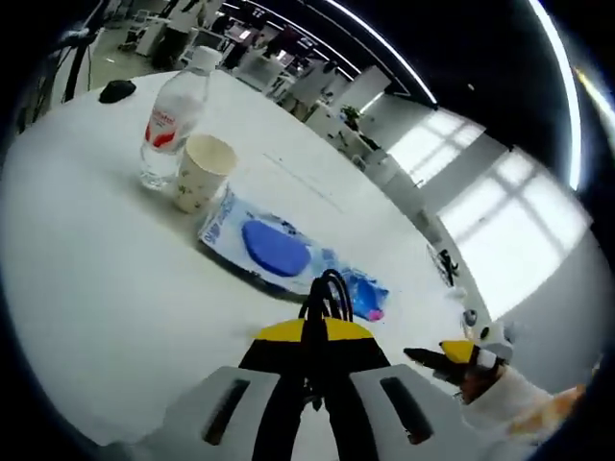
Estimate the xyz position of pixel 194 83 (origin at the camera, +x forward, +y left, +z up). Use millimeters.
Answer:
(132, 116, 142)

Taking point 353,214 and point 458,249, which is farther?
point 458,249

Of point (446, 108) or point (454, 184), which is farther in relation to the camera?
point (446, 108)

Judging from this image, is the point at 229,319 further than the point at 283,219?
No

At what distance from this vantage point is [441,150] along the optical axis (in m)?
3.00

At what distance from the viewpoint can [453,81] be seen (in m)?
2.34

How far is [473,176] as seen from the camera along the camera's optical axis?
2288 mm

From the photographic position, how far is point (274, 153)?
49.6 cm

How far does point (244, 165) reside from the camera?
0.37 meters

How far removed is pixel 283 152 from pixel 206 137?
1.171ft

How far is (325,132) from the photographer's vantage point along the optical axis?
3043 mm

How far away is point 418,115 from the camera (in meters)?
3.88

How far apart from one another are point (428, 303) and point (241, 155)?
2.513 feet

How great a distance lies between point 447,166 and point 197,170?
11.946 feet

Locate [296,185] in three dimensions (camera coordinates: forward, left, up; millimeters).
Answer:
(468, 43, 102)

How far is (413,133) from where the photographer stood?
12.446 feet

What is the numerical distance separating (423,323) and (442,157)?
3479 millimetres

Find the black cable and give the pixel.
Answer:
(327,293)
